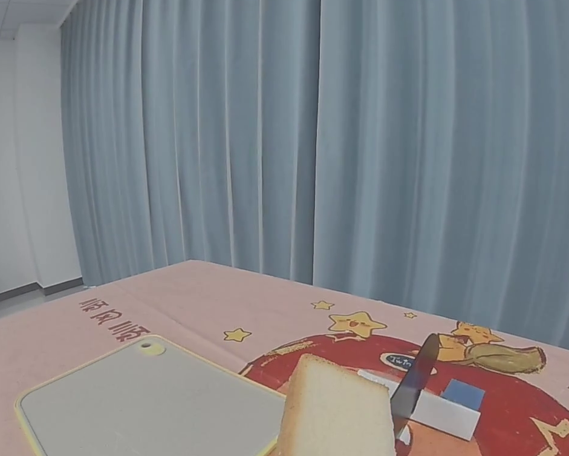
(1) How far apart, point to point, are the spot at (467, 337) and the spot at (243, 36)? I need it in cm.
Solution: Straight line: 138.1 centimeters.
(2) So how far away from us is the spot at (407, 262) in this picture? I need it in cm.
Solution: I'd estimate 97.8 centimeters.
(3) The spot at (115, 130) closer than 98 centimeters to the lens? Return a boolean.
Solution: false
